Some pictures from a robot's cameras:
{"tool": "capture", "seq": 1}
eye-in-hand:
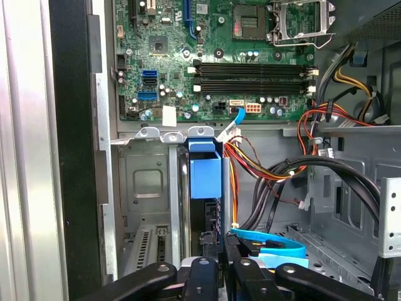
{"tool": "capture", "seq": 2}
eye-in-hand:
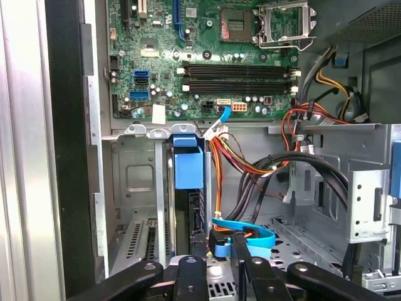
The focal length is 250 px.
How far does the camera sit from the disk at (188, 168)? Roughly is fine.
Looks like 0.18 m.
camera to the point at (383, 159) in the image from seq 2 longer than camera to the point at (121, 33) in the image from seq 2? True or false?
False.
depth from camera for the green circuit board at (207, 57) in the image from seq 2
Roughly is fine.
Looks like 0.32 m.
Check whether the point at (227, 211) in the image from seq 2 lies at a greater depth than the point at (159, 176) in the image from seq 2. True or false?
True.
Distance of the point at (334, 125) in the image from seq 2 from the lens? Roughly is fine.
About 0.26 m from the camera.
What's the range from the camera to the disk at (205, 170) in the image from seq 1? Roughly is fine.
Its depth is about 0.17 m.
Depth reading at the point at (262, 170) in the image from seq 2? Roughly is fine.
0.29 m.
